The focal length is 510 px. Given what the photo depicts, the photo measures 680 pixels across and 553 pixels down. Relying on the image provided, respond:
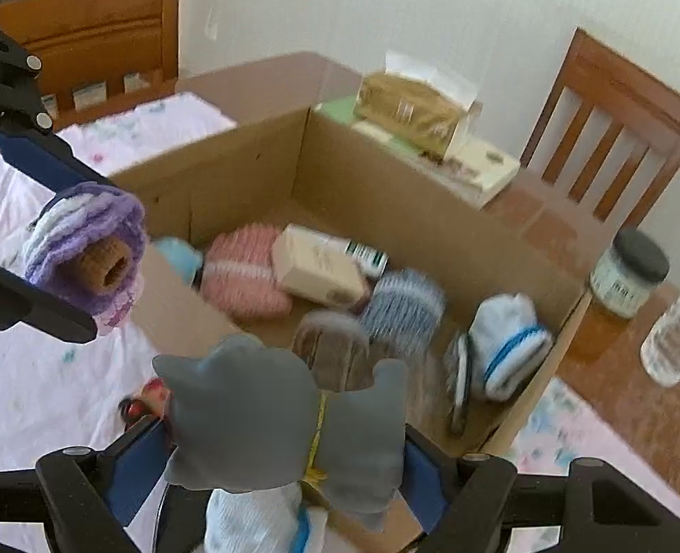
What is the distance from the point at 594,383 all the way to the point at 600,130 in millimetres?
930

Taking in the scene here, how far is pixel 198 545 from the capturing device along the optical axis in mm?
255

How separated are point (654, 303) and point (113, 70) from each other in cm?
80.1

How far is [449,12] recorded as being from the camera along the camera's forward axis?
1284 mm

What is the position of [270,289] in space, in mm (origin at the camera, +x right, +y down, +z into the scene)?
(-51, 10, 378)

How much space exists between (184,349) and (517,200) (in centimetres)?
47.1

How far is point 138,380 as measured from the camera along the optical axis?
33.1 cm

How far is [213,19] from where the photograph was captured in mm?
1880

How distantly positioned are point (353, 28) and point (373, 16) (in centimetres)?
9.2

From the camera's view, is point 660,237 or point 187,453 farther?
point 660,237

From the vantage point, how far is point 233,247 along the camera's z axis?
0.392m

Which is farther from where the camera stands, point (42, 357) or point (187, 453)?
point (42, 357)

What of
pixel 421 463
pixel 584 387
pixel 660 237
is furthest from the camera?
pixel 660 237

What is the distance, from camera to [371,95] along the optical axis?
1.961 ft

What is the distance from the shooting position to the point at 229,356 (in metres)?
0.124

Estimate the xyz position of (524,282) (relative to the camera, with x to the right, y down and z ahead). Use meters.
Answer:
(0.140, 0.003, 0.374)

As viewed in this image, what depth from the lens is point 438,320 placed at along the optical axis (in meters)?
0.396

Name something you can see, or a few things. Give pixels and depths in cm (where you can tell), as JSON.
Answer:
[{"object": "small carton", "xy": [321, 268], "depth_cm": 38.5}, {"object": "blue band", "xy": [299, 540]}, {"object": "grey plush animal", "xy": [283, 424], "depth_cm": 12.2}]
